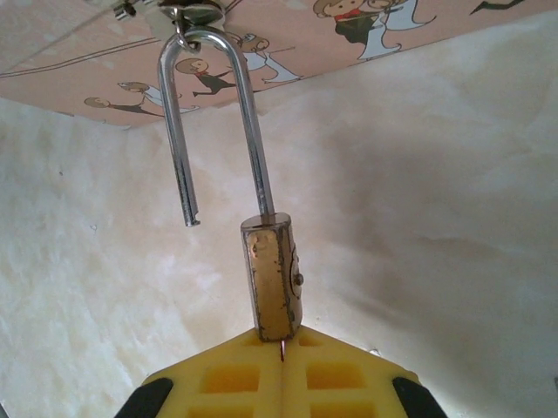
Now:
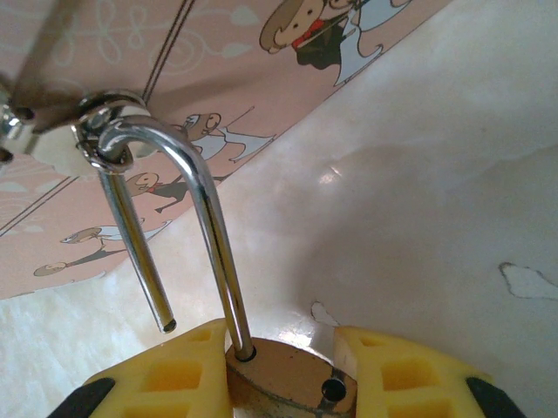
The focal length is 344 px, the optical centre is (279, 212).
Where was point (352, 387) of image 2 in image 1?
on the gripper
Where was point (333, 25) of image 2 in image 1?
moved
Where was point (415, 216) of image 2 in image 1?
[490, 311]
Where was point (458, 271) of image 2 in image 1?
[516, 369]
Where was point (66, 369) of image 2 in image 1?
[97, 324]
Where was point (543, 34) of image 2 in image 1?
out of view
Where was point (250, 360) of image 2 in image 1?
moved
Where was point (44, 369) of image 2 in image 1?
[73, 316]
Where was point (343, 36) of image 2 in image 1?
moved
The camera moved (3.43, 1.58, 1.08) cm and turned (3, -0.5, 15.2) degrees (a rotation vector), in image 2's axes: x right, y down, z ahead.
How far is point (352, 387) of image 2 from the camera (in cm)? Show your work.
In image 1: it moves with the camera, so can't triangulate
Estimated depth ≈ 6.5 cm
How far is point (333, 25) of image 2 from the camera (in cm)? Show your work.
In image 1: it moved, so can't triangulate
Estimated depth ≈ 6.8 cm
